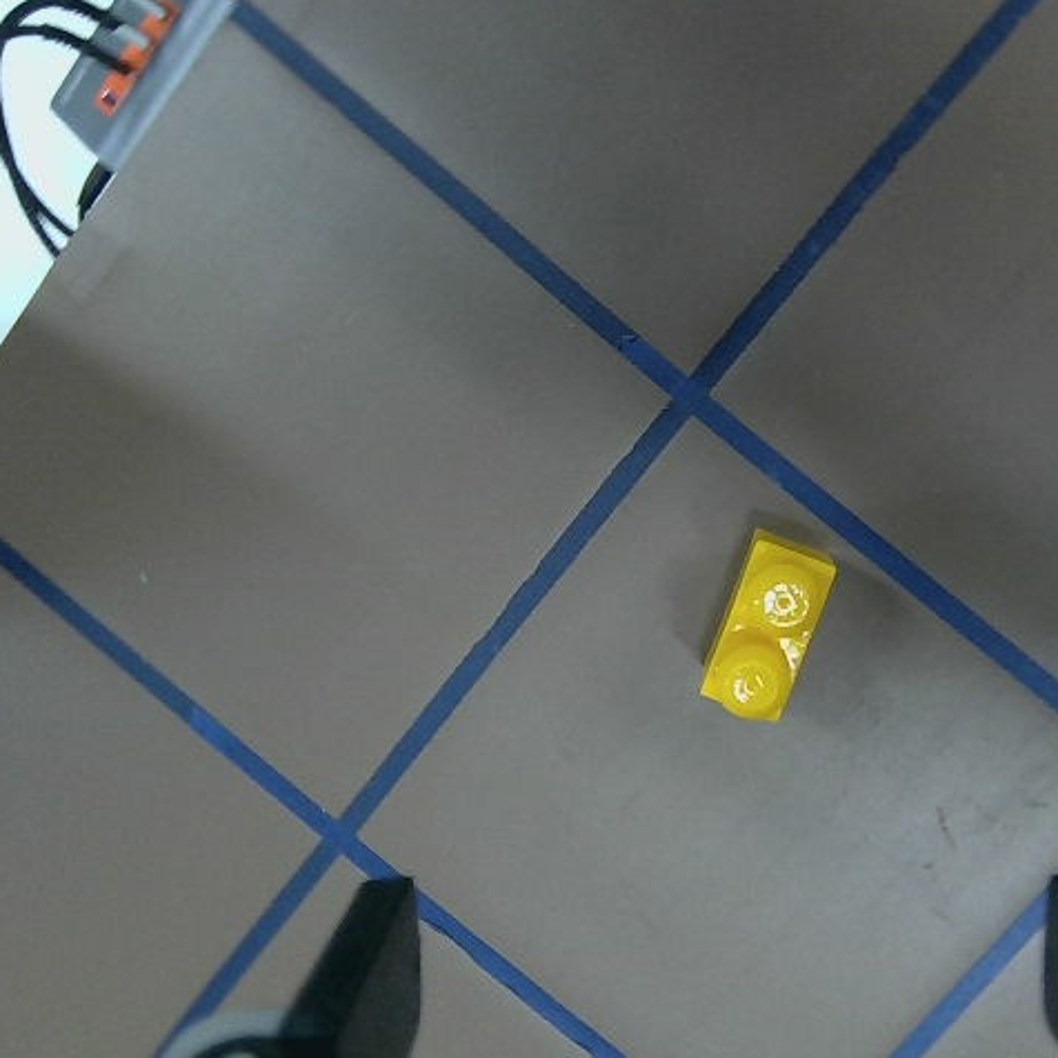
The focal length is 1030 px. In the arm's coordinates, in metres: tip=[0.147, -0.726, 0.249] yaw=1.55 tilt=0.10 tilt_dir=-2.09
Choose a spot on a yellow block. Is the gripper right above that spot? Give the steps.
Yellow block: at (787, 579)
Spot straight below the gripper: (749, 653)
Offset right in the picture: about 0.013 m
Offset up in the picture: about 0.026 m
Picture right, in the arm's axes = (cos(yaw), sin(yaw)) = (cos(1.55), sin(1.55)) = (0.021, 1.000)
Picture up, in the arm's axes = (-sin(yaw), cos(yaw)) = (-1.000, 0.021)
Move = offset right * picture right + offset up * picture up = 0.013 * (0.021, 1.000) + 0.026 * (-1.000, 0.021) = (-0.026, 0.014) m
New position = tip + move = (0.147, -0.726) + (-0.026, 0.014) = (0.121, -0.712) m
Length of the move = sqrt((-0.026)^2 + 0.014^2) = 0.030 m
Lined up (within 0.02 m)? 0.030 >= 0.02, so no
